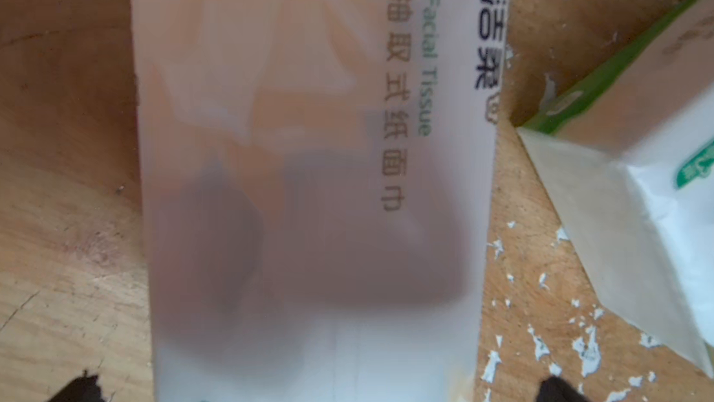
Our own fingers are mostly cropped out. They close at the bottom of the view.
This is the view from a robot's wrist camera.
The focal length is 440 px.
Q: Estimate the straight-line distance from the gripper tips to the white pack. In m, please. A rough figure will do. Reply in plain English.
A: Around 0.04m, I'd say.
